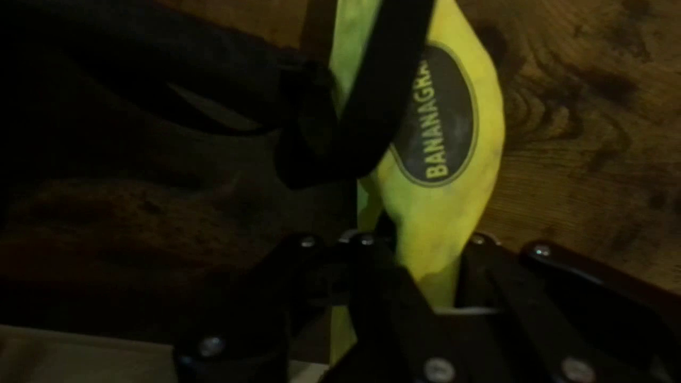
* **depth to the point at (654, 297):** 10.1cm
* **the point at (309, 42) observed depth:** 18.5cm
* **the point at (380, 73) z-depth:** 12.0cm
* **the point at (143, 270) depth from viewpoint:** 22.7cm
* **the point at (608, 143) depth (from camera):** 22.5cm
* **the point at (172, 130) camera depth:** 19.6cm
